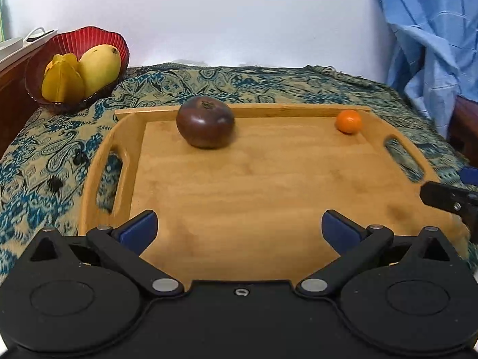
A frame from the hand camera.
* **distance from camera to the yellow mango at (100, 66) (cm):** 36
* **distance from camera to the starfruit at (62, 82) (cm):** 32
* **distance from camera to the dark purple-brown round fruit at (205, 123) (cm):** 27
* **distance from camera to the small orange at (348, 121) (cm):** 32
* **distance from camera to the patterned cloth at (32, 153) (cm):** 28
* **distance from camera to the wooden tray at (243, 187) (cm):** 25
